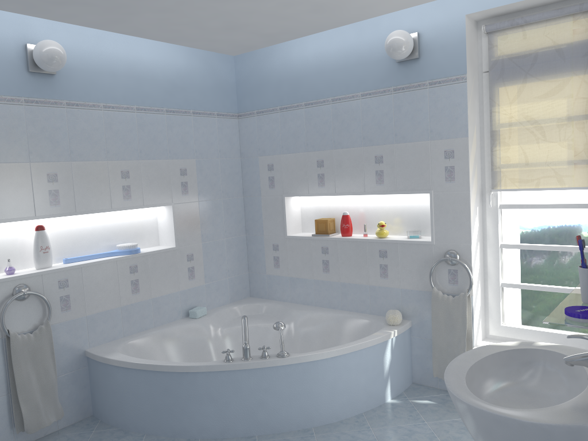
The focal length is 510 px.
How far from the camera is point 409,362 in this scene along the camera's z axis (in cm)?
351

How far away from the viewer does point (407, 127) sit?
11.1ft

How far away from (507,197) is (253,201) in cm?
204

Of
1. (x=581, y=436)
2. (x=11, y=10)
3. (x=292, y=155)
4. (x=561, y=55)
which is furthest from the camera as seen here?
(x=292, y=155)

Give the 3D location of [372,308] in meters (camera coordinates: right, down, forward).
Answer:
(0.58, 0.64, 3.71)

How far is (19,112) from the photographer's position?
2980 mm

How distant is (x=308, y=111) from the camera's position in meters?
3.89

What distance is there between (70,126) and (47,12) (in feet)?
2.58

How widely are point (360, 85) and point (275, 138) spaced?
0.87 m

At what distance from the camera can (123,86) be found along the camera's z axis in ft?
11.5

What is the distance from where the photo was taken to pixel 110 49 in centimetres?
343

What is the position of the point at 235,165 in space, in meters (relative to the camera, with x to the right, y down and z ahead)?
(-0.50, -0.47, 4.34)

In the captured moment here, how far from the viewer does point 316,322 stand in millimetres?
3849

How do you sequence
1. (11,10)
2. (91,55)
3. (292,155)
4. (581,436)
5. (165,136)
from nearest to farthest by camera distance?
(581,436) < (11,10) < (91,55) < (165,136) < (292,155)

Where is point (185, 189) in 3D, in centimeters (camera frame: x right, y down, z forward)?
(-84, -24, 393)

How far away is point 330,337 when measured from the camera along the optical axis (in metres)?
3.79

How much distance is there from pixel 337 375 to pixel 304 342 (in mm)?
783

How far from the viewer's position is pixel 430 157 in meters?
3.31

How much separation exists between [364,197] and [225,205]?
117 cm

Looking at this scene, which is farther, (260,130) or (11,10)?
(260,130)

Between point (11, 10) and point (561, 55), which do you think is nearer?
point (11, 10)

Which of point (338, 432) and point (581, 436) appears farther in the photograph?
point (338, 432)

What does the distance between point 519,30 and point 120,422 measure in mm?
3405
